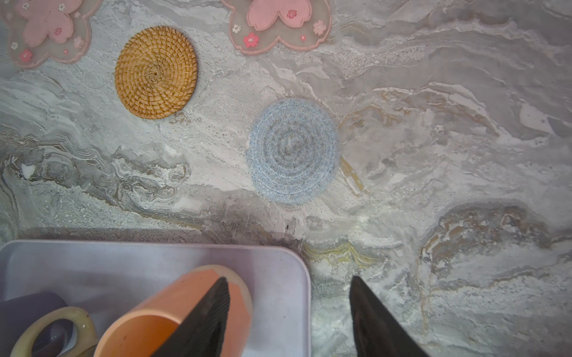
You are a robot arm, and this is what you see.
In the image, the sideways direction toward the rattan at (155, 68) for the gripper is left.
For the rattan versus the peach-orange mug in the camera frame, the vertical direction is up.
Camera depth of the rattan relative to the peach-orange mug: farther.
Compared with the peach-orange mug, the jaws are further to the right in the image.
